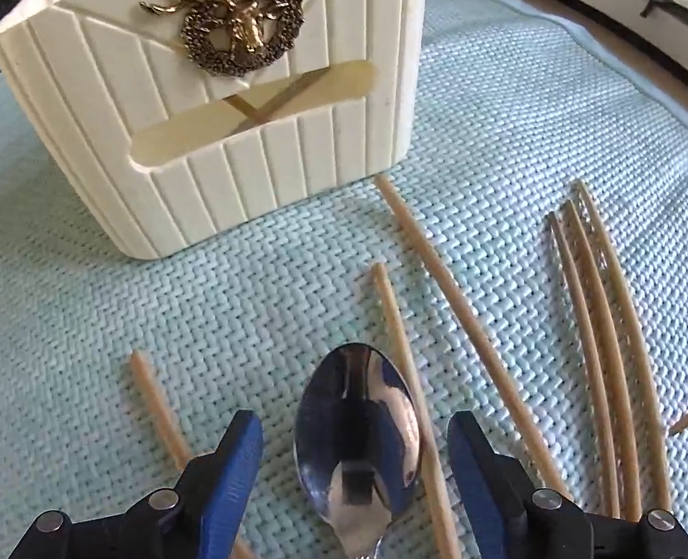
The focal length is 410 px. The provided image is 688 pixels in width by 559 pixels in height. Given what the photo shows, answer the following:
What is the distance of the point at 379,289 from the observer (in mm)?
163

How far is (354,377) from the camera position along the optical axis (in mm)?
116

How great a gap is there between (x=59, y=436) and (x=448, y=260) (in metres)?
0.185

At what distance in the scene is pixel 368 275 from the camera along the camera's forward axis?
167mm

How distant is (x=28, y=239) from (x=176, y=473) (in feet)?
0.569

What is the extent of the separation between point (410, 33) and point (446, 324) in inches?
4.60

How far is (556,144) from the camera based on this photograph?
21.5 cm

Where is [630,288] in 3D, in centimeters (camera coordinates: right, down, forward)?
(13.7, 0.1, 16.1)

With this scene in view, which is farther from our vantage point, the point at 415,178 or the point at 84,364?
the point at 415,178

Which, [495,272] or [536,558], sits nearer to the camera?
[536,558]

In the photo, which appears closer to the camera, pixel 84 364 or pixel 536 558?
pixel 536 558

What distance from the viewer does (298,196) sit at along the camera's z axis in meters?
0.186

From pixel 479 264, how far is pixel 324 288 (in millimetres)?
67

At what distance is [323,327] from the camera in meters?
0.156

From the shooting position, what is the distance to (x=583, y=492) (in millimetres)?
116

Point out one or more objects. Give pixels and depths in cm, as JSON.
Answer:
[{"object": "woven green mat", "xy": [25, 307], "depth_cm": 16.9}, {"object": "spoon", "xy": [359, 440], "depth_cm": 10.7}, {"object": "brass stag emblem", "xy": [239, 26], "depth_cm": 10.5}, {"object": "cream holder", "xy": [223, 95], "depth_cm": 12.7}]

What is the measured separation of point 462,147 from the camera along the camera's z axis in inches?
8.26

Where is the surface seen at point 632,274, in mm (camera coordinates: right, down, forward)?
(142, -6, 166)
